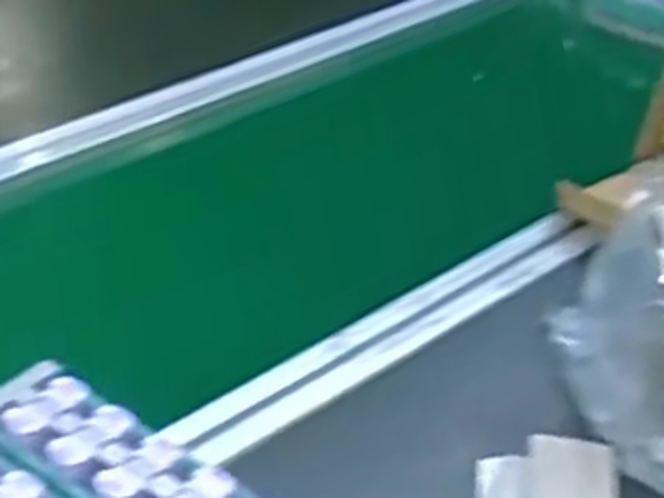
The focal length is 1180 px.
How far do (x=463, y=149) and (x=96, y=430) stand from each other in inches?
27.21

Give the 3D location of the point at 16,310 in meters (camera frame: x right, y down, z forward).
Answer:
(-0.327, 0.064, 1.199)

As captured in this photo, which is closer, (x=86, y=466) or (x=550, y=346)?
(x=86, y=466)

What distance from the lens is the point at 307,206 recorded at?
1237mm

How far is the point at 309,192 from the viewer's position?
4.040 feet

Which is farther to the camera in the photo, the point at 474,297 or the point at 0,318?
the point at 0,318

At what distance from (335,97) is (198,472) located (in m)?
0.689

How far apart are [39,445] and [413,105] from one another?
70.0 centimetres

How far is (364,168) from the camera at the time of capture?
120.8 centimetres

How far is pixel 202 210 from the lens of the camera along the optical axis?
1.232m

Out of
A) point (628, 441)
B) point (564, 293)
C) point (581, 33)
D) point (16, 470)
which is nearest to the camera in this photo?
point (16, 470)

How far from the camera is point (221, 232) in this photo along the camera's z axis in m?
1.245

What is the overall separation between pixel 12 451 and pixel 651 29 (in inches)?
29.07

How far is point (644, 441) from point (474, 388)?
0.356ft

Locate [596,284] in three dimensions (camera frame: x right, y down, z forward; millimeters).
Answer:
(140, 19, 636)

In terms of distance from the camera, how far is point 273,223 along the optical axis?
4.091 feet

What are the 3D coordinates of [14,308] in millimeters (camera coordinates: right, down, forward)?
(-329, 62, 1200)

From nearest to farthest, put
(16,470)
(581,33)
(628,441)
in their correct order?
1. (16,470)
2. (628,441)
3. (581,33)

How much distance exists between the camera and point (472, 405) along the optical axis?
2.290ft

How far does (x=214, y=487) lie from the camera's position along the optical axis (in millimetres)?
542

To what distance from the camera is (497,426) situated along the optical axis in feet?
2.244

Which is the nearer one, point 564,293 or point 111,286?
point 564,293

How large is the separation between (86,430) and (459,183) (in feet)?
2.295
